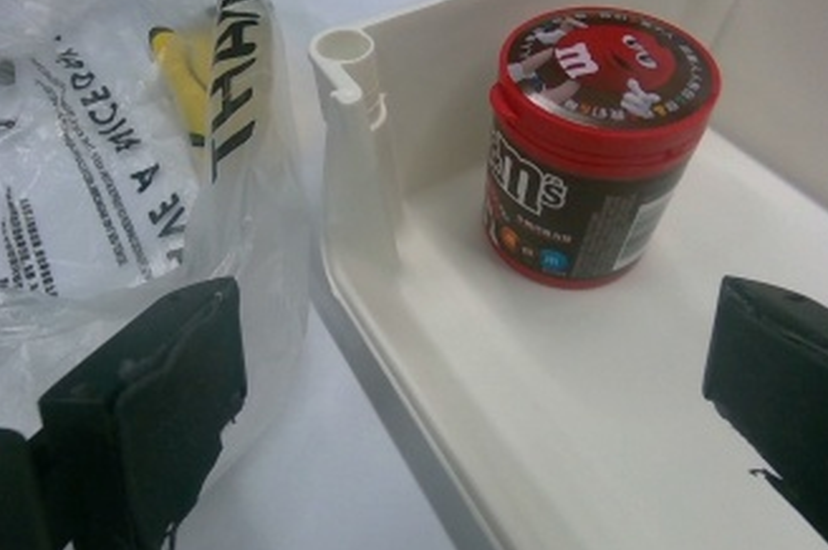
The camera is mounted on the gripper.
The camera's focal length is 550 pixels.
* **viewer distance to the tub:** 6 inches.
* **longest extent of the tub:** 4 inches.
